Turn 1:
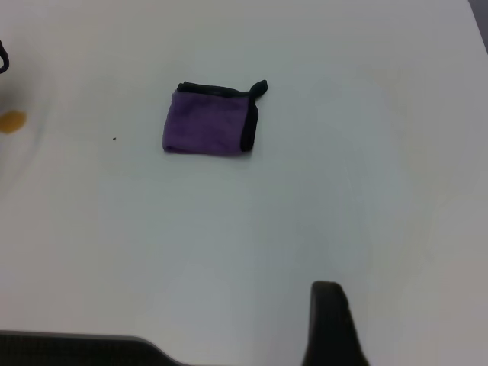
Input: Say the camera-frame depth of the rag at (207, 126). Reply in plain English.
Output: In this image, the depth of the rag at (207, 126) is roughly 57.3 centimeters.
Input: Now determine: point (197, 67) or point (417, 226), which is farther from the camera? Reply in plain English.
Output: Looking at point (197, 67) and point (417, 226), the one further back is point (197, 67).
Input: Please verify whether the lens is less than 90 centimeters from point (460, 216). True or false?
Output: True
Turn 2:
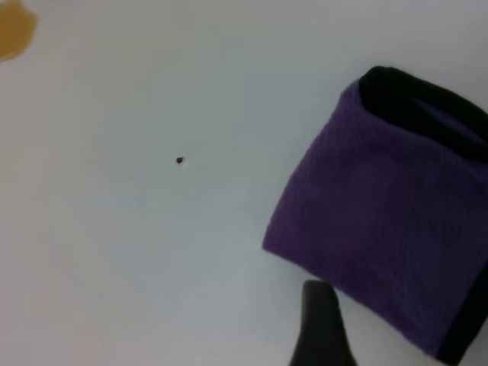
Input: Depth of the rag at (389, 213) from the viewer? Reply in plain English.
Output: The range from the camera to the rag at (389, 213) is 22.9 centimeters.
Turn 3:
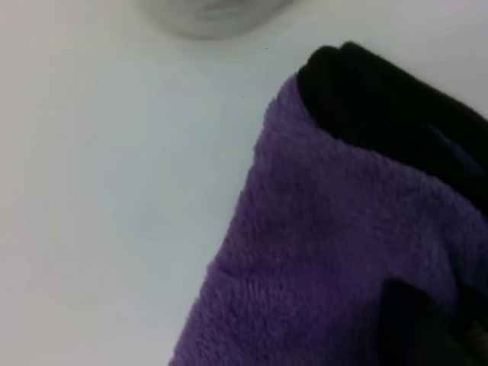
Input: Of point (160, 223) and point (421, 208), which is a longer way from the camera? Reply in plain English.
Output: As for point (160, 223) and point (421, 208), the farther away is point (160, 223).
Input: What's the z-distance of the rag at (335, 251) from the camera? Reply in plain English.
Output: The rag at (335, 251) sits 11.9 centimeters from the camera.
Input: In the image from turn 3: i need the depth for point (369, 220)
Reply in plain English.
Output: The z-distance from the camera to point (369, 220) is 12.0 centimeters.
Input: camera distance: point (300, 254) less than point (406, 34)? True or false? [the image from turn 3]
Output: True
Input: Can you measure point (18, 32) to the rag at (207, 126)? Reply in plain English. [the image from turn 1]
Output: In the real scene, point (18, 32) and the rag at (207, 126) are separated by 34.2 centimeters, point to point.
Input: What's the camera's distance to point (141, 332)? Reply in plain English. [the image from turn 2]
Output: Seen from the camera, point (141, 332) lies at a depth of 25.6 centimeters.
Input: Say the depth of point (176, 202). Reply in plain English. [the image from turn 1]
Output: Relative to the camera, point (176, 202) sits at a depth of 53.4 centimeters.
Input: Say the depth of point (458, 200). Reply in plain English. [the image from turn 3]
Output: The estimated depth of point (458, 200) from the camera is 11.8 centimeters.
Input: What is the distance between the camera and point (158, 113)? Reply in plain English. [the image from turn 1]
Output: The depth of point (158, 113) is 60.5 centimeters.
